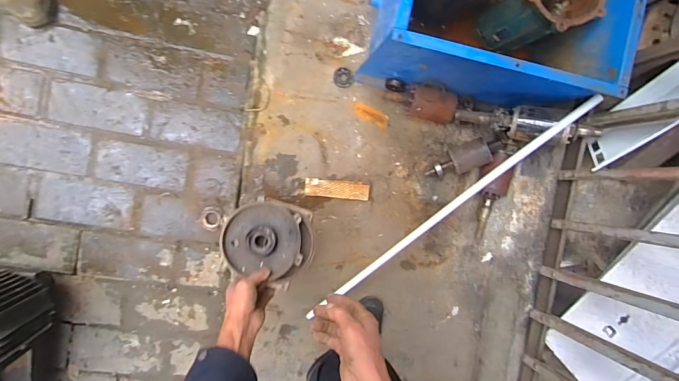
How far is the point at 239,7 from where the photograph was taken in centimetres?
101.3

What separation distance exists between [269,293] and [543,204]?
64.4 cm

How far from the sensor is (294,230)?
2.451ft

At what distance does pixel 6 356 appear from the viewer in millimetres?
740

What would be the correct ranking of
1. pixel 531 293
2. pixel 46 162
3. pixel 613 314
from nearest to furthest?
pixel 613 314 → pixel 531 293 → pixel 46 162

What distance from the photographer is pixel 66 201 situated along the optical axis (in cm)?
99.1

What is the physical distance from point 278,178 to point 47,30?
0.701 metres

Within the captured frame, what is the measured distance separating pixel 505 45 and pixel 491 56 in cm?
34.2

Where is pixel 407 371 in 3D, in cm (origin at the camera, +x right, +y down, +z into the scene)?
(17.8, 47.7, 99.8)

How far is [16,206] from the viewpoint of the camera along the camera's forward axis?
3.199 feet

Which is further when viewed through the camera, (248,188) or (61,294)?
(61,294)

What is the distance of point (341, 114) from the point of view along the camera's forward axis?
3.060 ft

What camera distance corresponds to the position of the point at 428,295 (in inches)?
39.50

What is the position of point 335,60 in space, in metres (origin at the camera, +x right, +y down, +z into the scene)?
(-0.010, -0.320, 0.930)

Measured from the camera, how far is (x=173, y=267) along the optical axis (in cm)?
103.5

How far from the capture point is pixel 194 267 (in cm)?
104.3

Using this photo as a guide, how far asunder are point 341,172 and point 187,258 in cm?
48.8

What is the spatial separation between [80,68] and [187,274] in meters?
0.599

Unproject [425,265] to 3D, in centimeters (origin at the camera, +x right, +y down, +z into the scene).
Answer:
(22.4, 19.8, 99.6)

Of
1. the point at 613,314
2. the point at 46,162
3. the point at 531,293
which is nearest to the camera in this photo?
the point at 613,314

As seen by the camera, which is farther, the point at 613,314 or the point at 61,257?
the point at 61,257

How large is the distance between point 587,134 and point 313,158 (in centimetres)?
59.4
